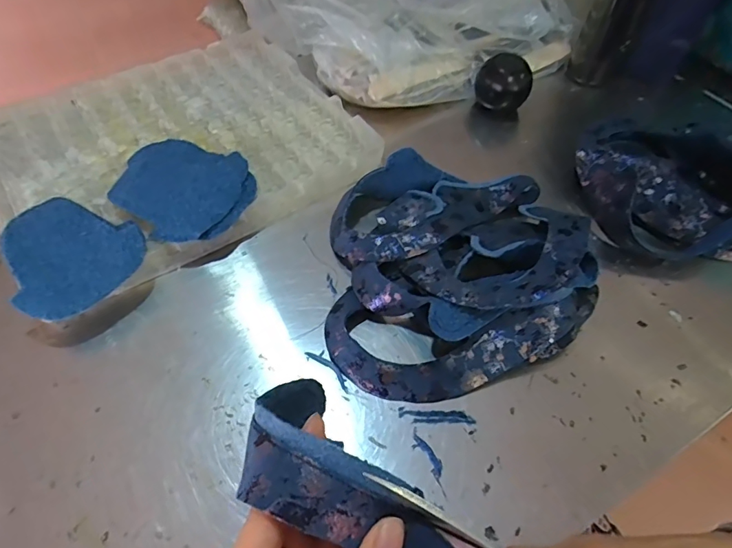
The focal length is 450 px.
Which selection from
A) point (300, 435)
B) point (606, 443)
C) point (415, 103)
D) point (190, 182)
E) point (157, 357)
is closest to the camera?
point (300, 435)

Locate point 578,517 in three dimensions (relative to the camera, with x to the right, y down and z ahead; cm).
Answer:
(17.6, 20.3, 37.4)

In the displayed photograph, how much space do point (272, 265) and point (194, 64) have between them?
0.433m

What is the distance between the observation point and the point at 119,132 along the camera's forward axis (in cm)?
63.7

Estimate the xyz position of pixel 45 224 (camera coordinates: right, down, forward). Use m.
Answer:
(-0.354, -0.054, 0.504)

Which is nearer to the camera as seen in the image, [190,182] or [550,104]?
[190,182]

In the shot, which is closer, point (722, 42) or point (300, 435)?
point (300, 435)

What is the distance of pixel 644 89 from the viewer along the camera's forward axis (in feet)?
2.566

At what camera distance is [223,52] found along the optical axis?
0.758m

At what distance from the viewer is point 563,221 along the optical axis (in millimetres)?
497

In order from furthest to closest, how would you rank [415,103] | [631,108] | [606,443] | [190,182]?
[631,108] > [415,103] > [190,182] > [606,443]

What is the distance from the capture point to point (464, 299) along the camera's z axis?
17.32 inches

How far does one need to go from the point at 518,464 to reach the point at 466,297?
156 mm

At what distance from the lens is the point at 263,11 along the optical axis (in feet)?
2.355

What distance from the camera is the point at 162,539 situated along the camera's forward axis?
14.19 inches

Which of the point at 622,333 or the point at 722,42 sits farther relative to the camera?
the point at 722,42

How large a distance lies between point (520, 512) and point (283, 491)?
27.5 centimetres

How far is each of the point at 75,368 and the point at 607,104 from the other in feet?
2.846

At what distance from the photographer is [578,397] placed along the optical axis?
0.438m

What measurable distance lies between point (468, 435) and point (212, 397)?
24.2 centimetres

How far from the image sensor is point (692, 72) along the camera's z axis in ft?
2.675

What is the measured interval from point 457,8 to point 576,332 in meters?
0.583

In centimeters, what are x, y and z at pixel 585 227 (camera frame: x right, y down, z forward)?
(23.9, -5.0, 49.2)
